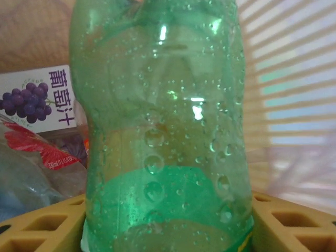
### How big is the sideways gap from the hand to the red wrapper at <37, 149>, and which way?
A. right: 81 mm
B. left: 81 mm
B

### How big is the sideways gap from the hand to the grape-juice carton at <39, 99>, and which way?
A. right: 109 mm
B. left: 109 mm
B

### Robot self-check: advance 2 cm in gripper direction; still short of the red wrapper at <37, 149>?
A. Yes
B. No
A

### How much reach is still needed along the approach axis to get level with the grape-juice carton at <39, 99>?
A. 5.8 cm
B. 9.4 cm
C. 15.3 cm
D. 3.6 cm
B

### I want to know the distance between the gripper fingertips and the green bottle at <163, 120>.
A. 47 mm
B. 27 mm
A

